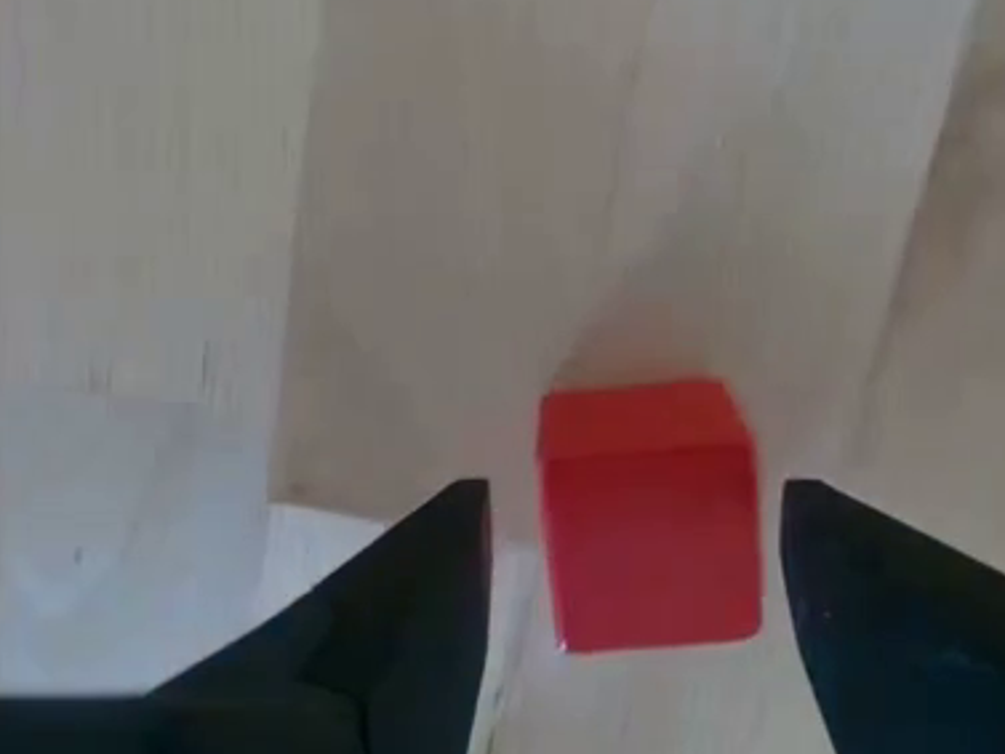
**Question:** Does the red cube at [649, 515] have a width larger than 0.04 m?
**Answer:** No

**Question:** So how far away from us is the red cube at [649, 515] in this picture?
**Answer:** In camera coordinates, the red cube at [649, 515] has a depth of 0.118 m.

